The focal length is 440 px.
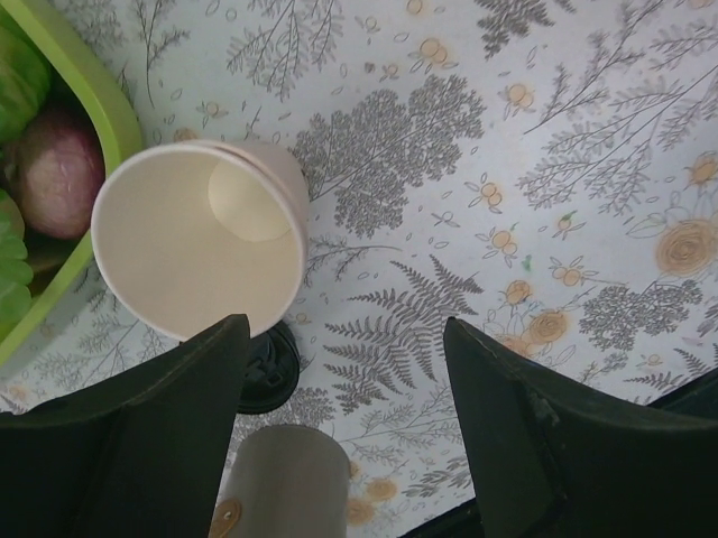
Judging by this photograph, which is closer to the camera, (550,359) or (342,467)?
(550,359)

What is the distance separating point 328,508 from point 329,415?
0.236 ft

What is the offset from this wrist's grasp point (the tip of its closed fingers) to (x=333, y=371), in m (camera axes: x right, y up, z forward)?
(-0.012, -0.062, 0.208)

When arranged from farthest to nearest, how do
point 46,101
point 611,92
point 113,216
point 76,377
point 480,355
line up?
point 76,377
point 611,92
point 46,101
point 113,216
point 480,355

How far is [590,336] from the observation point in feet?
1.09

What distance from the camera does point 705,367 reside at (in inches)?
13.35

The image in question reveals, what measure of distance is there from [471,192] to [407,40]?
0.10m

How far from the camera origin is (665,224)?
0.970ft

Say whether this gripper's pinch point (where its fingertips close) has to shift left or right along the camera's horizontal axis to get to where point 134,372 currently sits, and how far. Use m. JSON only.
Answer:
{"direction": "left", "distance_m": 0.045}

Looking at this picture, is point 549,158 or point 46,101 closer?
point 46,101

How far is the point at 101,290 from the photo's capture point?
33.7 cm

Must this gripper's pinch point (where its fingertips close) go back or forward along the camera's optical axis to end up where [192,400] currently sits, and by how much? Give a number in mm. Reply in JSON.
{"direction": "back", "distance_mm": 51}

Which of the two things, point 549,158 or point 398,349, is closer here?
point 549,158

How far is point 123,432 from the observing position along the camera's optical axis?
0.07 m

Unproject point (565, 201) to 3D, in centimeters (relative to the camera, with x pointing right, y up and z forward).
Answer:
(14.4, 4.8, 29.2)

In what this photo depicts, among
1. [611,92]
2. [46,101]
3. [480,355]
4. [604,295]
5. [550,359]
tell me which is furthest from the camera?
[550,359]

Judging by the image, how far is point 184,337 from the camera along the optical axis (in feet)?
0.64

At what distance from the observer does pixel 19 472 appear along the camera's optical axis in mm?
52

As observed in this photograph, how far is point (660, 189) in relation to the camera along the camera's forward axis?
286 millimetres

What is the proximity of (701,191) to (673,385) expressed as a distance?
6.23 inches

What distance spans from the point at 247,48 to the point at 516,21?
0.16 meters

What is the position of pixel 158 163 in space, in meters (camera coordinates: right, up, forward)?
(-0.077, 0.044, 0.177)

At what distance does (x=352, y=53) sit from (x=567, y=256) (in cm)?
19.8

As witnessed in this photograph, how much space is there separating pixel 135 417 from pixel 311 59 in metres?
0.25

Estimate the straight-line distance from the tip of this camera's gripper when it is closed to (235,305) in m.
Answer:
0.08

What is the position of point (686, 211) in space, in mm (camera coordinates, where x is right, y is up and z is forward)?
(225, 41, 291)

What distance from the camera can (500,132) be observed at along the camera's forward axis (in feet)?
0.91
